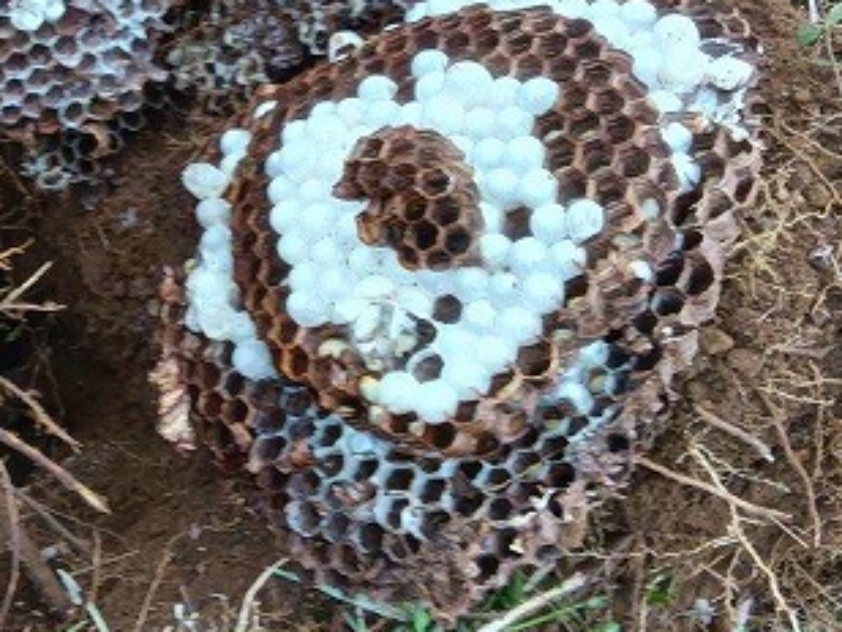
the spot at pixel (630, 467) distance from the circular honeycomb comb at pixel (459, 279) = 4.4 inches.
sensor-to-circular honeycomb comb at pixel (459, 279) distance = 32.3 inches.
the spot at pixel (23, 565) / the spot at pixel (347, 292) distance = 7.5 inches.
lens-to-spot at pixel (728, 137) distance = 33.4 inches.
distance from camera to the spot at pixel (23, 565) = 36.9 inches.
